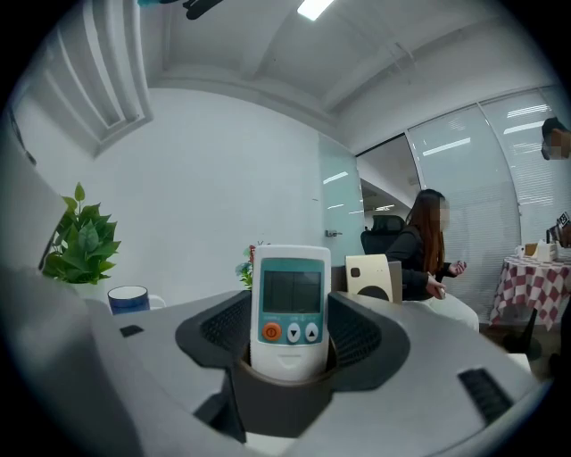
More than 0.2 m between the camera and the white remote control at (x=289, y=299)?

no

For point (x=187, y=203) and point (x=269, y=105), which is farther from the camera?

point (x=269, y=105)

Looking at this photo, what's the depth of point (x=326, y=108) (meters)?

1.96 m

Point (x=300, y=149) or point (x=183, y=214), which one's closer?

point (x=183, y=214)

